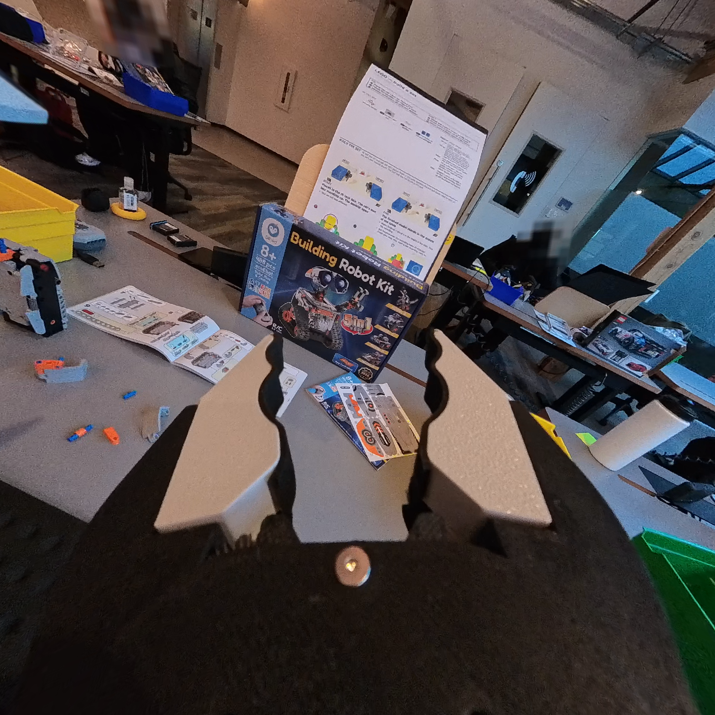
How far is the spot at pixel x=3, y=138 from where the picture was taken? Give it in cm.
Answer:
224.2
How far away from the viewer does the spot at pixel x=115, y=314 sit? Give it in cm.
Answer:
48.9
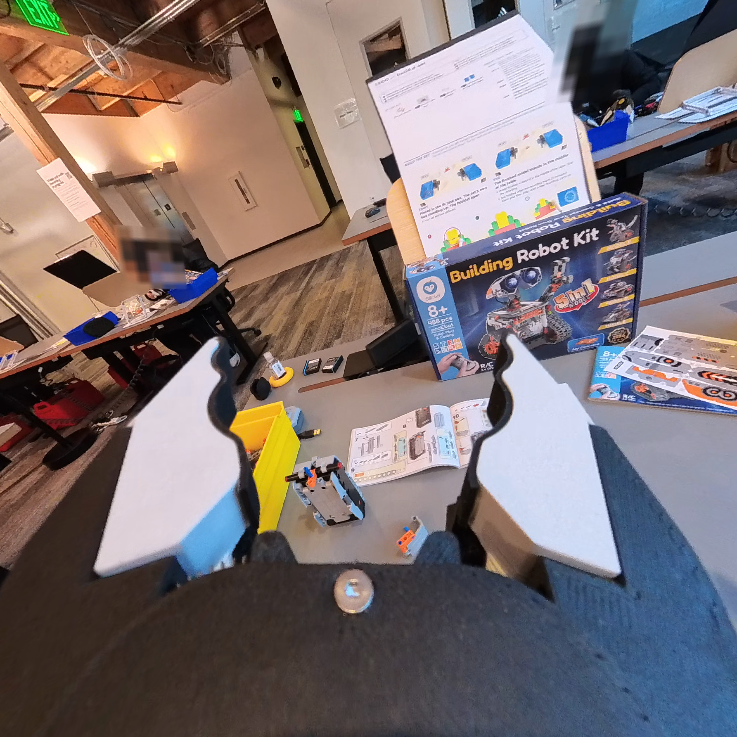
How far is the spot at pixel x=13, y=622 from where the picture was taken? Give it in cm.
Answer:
5.1
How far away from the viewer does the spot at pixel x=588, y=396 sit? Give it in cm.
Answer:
49.0
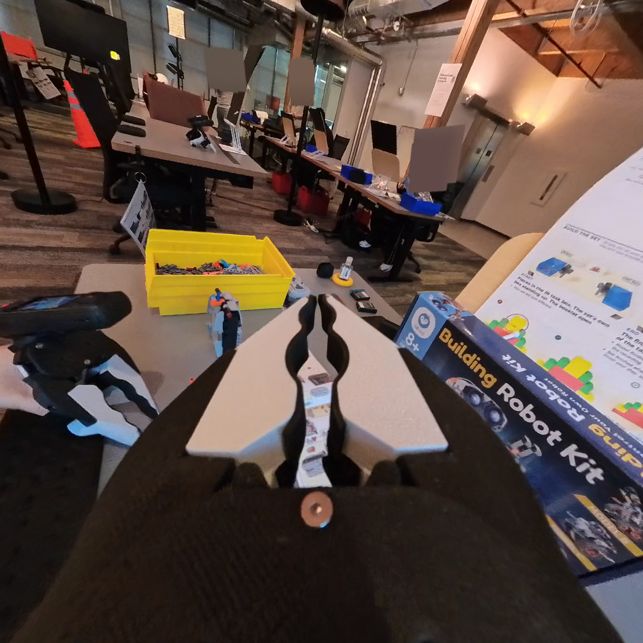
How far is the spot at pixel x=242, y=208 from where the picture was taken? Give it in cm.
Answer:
343.9
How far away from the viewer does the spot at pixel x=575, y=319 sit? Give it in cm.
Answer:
35.9
